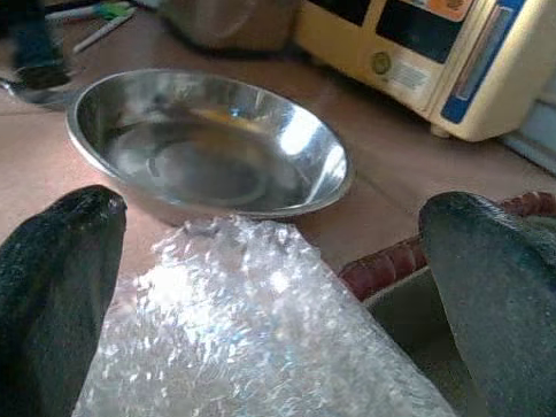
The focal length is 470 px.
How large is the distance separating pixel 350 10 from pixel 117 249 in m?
0.376

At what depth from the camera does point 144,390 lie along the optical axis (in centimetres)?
13.3

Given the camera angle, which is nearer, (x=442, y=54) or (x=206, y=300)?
(x=206, y=300)

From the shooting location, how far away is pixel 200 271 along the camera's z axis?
0.159m

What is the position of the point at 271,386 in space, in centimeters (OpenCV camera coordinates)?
(-0.2, 5.1, 13.4)

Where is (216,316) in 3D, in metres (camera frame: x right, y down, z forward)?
(-0.020, 0.035, 0.148)

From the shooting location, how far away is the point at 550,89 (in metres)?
0.456

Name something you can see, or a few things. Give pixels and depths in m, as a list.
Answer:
- steel dish [208,148]: 0.294 m

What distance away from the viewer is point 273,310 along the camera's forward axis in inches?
5.99

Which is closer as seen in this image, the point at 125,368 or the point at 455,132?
the point at 125,368

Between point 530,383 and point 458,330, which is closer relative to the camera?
point 530,383

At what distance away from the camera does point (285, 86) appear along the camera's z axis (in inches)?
16.28

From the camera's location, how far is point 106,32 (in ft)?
1.321

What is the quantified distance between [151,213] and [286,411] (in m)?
0.129

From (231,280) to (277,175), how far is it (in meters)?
0.139

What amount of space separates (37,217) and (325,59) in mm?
402

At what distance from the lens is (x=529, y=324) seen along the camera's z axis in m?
0.069

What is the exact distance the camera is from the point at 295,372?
0.137 meters
